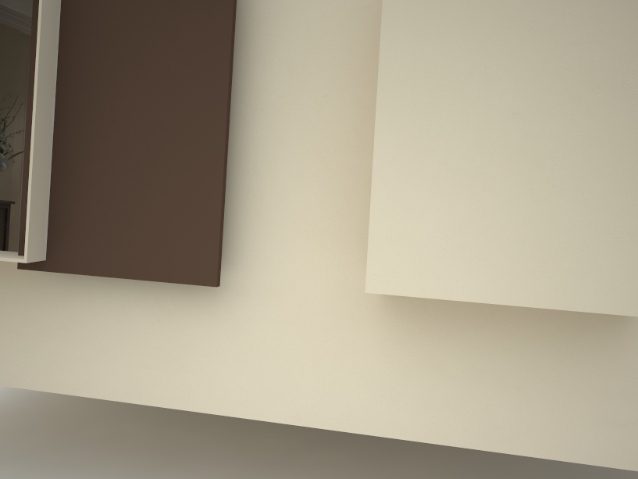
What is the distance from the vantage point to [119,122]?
3113 mm

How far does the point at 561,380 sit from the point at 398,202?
3.27ft

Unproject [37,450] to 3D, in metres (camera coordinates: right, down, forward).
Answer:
(-1.82, 1.36, 4.57)

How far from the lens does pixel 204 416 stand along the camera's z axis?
17.8 feet

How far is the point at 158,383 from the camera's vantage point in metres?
3.25

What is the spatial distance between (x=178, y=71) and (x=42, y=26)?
639mm

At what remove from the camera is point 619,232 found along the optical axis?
98.2 inches

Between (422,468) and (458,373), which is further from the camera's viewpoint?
(422,468)

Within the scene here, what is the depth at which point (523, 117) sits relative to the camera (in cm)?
256

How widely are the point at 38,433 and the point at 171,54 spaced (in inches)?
123

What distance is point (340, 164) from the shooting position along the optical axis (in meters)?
3.01

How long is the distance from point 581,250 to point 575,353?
51 centimetres

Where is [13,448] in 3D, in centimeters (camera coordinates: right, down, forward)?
(-197, 135, 458)

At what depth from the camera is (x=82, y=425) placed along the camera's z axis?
509cm

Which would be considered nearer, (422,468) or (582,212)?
(582,212)

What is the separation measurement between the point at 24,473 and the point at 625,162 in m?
3.72

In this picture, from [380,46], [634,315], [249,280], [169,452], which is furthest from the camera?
[169,452]

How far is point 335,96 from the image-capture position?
3006mm

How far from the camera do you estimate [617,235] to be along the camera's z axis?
2.50m

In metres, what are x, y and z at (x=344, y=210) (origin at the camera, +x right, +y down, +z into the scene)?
(0.11, -0.13, 3.02)

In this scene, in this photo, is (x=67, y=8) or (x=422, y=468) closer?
(x=67, y=8)

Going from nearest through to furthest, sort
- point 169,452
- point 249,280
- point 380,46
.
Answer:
point 380,46 → point 249,280 → point 169,452

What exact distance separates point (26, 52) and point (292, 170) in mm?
4114
